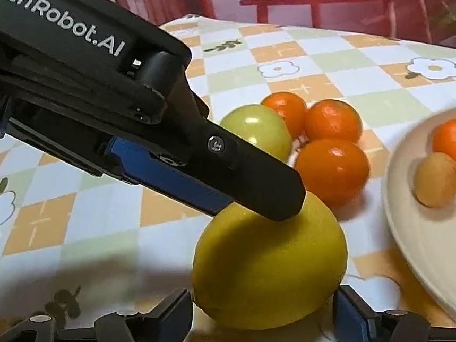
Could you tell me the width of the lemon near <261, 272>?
5.5 cm
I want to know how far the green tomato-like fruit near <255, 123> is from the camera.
22.4 cm
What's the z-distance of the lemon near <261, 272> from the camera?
12.7 cm
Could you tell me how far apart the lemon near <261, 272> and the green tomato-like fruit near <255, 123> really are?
11.9 cm
